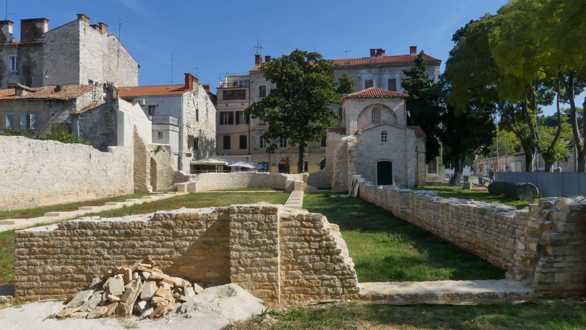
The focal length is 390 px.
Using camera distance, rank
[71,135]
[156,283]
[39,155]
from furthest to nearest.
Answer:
[71,135]
[39,155]
[156,283]

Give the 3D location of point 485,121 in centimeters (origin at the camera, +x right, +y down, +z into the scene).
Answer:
(1595, -364, 3253)

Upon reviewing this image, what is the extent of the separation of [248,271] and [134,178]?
83.6ft

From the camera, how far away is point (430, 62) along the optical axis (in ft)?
144

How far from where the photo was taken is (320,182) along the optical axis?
103ft

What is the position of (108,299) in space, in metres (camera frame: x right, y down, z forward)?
(-2.45, 1.79, 5.23)

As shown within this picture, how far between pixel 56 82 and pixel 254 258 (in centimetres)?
3828

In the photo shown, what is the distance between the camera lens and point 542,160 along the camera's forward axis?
36719 mm

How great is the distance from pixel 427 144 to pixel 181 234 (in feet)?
104

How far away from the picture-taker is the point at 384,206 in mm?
16156

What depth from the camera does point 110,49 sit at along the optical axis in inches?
1558

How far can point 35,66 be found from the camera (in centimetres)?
3725

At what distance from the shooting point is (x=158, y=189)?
3044 cm

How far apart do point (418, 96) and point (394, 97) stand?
5.59 m

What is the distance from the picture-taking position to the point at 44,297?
227 inches

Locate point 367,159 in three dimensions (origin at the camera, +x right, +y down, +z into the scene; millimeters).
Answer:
(5426, -427, 28625)

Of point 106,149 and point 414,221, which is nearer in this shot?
point 414,221

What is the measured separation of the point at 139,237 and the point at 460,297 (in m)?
4.57

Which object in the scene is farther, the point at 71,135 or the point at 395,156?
the point at 395,156

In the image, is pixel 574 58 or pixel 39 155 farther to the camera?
pixel 39 155

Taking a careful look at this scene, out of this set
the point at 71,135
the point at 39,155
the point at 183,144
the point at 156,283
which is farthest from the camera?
the point at 183,144

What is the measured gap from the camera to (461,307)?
16.7 feet

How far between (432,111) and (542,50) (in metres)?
18.0
